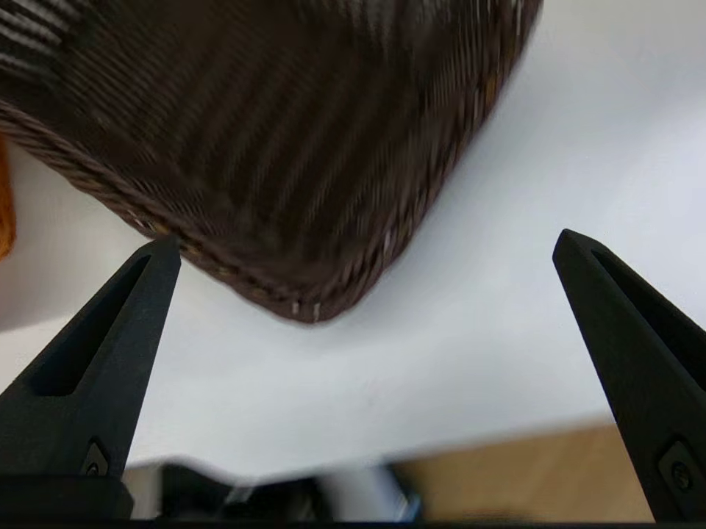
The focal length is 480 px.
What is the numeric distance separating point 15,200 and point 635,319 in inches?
14.92

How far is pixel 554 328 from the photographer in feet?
0.963

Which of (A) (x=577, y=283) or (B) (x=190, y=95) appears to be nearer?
(A) (x=577, y=283)

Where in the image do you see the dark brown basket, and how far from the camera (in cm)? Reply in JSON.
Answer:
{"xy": [263, 139], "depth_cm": 30.5}

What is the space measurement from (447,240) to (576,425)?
134mm

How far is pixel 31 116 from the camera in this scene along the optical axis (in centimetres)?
21.5

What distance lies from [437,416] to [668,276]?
159mm

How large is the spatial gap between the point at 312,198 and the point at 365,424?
5.74 inches

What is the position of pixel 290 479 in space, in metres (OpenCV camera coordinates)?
(-0.040, 0.136, 0.296)

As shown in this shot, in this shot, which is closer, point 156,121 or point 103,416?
point 103,416

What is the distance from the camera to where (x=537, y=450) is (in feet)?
0.949

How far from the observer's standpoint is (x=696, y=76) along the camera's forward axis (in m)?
0.298

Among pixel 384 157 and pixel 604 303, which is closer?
pixel 604 303

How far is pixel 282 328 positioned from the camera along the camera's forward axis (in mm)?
305

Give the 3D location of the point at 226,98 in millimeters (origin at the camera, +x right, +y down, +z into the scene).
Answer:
(-84, -110, 309)

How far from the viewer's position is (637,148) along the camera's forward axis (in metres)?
0.298

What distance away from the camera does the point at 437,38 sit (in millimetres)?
270

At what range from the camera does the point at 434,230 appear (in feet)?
0.994
